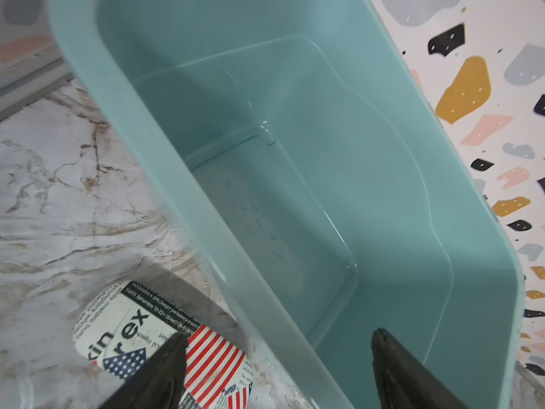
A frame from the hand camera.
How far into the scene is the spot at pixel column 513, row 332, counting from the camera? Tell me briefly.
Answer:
16.8 cm, roughly.
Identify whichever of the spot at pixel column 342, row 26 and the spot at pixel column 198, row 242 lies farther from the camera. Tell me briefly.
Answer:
The spot at pixel column 342, row 26.
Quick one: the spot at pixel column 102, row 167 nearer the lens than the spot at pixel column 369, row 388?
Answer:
nope
